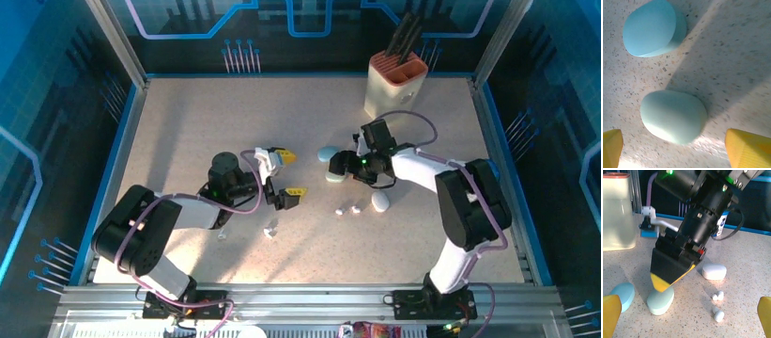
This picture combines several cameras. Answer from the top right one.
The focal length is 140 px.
[request] How far past the fingertips, in the pointing direction, is the pale green charging case near 674,115? Reply in plain English.
[reply] Something like 1.7 centimeters.
[request] Is the blue case near 654,28 on the left or right of the gripper as seen in the photo? Reply in plain English.
[reply] Left, as far as I can tell.
[request] What translation, sideways and vertical only, points the jaws at the pale green charging case near 674,115? Reply in plain English.
[reply] Shift it 0.0 centimeters right and 0.4 centimeters up.
